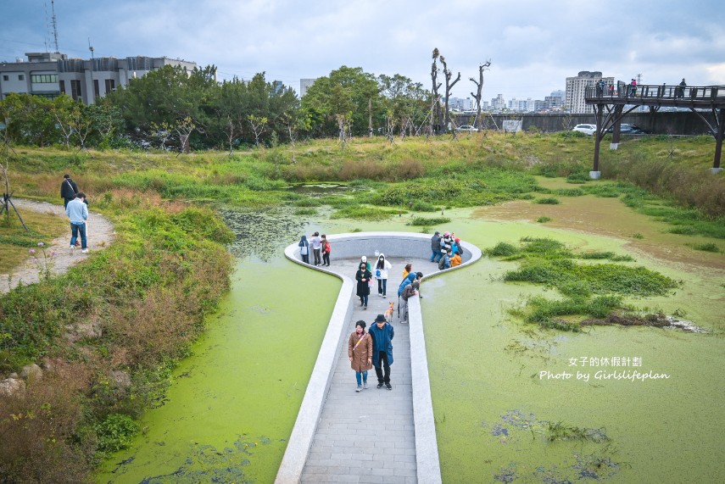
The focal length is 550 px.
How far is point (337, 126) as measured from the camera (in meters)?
51.7

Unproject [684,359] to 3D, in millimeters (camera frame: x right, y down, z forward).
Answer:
(5835, 2135, 10008)

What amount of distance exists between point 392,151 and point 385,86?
2478cm

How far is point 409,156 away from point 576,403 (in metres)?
30.7

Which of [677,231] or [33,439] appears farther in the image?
[677,231]

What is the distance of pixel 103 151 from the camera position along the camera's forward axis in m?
35.2

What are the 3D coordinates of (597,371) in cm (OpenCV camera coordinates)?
(411, 227, 967)

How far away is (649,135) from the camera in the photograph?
132ft

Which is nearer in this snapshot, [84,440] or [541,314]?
[84,440]

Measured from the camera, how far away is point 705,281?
559 inches

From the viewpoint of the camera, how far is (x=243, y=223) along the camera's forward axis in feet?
73.2

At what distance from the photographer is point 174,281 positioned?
487 inches

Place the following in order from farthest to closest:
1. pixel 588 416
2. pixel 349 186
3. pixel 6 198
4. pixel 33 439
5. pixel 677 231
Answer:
pixel 349 186 → pixel 677 231 → pixel 6 198 → pixel 588 416 → pixel 33 439

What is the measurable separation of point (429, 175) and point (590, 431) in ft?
91.4

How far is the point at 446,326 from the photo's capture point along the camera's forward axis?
465 inches

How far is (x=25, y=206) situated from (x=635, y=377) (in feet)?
63.6

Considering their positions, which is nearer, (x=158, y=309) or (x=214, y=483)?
(x=214, y=483)

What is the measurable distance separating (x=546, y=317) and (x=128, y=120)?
125 feet

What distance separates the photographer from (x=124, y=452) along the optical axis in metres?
7.57

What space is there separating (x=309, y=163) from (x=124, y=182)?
12.5 metres

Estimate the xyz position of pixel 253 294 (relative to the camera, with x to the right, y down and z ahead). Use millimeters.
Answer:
(-2728, 1311, 13781)

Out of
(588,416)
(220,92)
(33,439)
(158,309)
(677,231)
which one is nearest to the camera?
(33,439)

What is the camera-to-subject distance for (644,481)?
6852 mm
